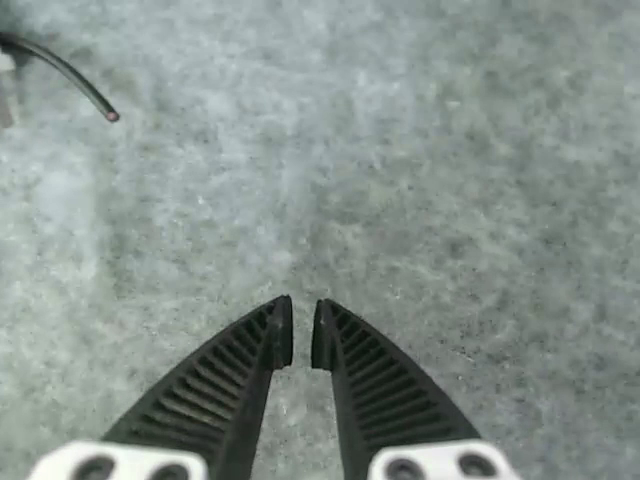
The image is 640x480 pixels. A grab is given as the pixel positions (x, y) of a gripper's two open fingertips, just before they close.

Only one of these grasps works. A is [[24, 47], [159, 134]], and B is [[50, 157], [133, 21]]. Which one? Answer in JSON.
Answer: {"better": "B", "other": "slips"}

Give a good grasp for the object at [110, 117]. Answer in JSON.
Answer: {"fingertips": [[53, 153], [132, 27]]}

